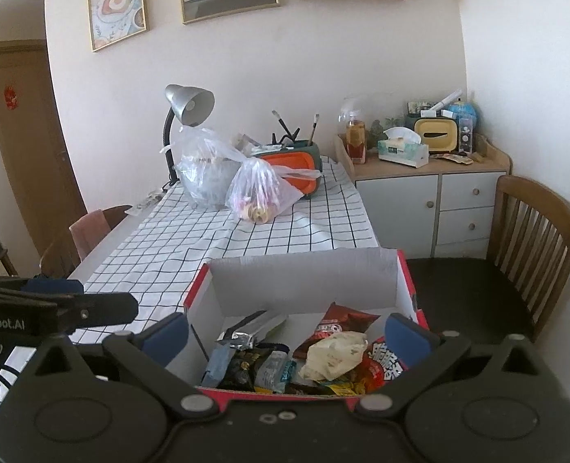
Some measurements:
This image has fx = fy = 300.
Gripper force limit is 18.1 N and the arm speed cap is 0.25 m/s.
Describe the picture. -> Dark robot arms or grippers are in front of an open white and red box of packaged items, with a checked tablecloth, a lamp, plastic bags and a cabinet behind it.
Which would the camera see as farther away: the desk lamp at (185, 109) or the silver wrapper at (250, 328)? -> The desk lamp, it's more distant.
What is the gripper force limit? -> 18.1 N
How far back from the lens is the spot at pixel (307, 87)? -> Maybe 42.8 in.
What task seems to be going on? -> A robot seems to be handling an open box of packaged items by a table.
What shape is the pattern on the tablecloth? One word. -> Square
